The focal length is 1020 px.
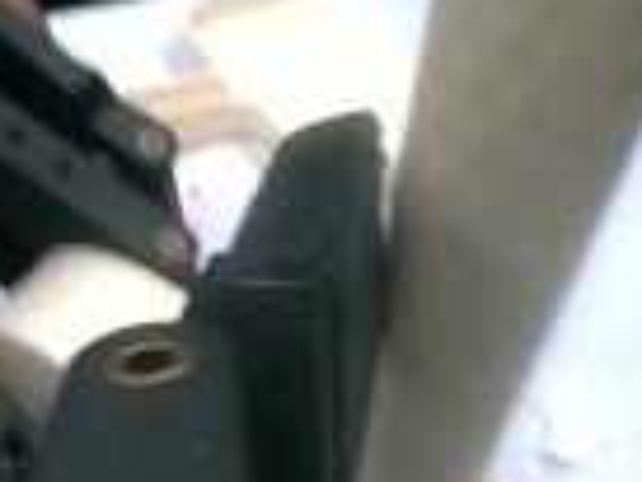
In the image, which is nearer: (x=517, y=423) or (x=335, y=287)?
(x=335, y=287)

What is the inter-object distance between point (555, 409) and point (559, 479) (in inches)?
1.15

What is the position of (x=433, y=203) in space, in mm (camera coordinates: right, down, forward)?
(11, -4, 94)

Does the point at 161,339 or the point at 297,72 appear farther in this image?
the point at 297,72

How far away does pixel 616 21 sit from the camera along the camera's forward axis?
0.250 ft

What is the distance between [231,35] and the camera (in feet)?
1.76

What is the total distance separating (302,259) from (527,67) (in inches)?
0.94

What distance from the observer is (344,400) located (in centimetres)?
8.1

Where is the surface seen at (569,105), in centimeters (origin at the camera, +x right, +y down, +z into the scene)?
(2.1, -1.1, 8.2)

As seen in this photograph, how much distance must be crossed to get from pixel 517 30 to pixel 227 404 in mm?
37

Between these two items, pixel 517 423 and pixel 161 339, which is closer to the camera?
pixel 161 339

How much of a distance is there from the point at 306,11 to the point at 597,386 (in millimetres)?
287

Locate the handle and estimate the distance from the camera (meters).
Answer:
(597, 30), 0.077 meters

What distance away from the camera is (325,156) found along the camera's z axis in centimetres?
9.7

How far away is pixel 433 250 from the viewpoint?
0.10m

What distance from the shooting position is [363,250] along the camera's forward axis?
89 millimetres

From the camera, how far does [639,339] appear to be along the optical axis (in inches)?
14.70

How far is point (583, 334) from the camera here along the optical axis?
1.234 feet
